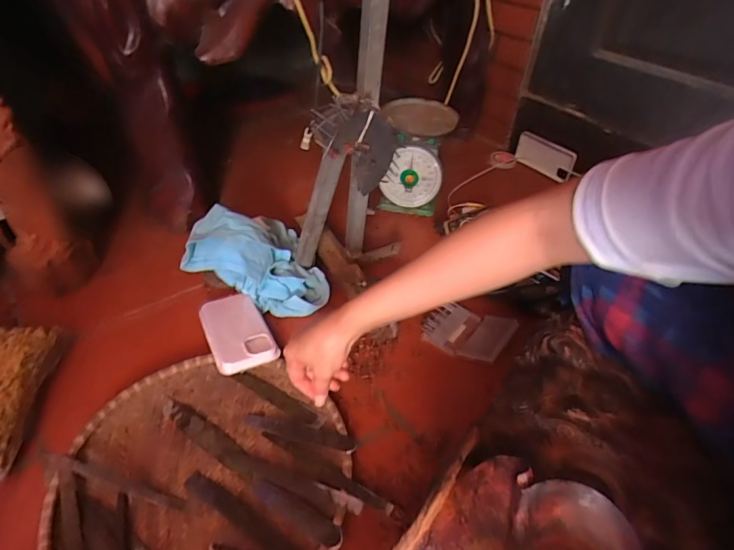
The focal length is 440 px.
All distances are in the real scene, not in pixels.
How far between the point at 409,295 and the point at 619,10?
80.1 cm

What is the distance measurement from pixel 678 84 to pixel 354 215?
74.4 cm

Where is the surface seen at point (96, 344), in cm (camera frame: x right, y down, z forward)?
(-44.2, 11.4, 71.5)

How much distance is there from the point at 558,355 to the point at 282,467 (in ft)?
1.17

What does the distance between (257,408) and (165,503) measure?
0.15m

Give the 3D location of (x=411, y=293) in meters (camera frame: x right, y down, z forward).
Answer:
(0.044, 0.018, 0.432)

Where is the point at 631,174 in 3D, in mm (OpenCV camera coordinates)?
(184, -70, 304)

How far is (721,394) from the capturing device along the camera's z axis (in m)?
0.38

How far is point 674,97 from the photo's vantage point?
36.45 inches

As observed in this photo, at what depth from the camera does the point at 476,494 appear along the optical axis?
36.6 centimetres

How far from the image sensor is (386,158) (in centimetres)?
65.2

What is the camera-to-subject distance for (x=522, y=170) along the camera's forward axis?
3.501 ft

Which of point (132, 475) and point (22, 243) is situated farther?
point (22, 243)

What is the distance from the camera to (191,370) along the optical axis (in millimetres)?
638

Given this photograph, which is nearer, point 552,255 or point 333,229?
point 552,255

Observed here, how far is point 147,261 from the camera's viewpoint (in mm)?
810

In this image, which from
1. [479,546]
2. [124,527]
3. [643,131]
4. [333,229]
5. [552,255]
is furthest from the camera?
[643,131]

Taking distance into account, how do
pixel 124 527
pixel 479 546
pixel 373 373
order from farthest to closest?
pixel 373 373 → pixel 124 527 → pixel 479 546

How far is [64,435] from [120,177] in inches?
19.41

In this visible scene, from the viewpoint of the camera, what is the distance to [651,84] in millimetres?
912

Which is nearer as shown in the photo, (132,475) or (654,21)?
(132,475)

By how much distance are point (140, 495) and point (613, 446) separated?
1.690 feet

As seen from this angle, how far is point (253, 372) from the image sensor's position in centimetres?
65.1
